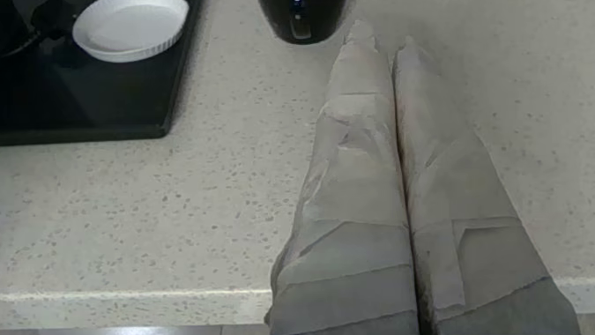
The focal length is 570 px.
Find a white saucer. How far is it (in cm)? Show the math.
Position in the image: (129, 26)
Edge pixels: (73, 25), (182, 25)
Size in pixels = 182 - 73 = 109 px
True size ~ 9.7 cm
Distance = focal length * true size / size in pixels = 570 * 9.7 / 109 = 50.7 cm
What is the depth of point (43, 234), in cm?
35.6
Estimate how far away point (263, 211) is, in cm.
36.7
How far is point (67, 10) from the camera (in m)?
0.536
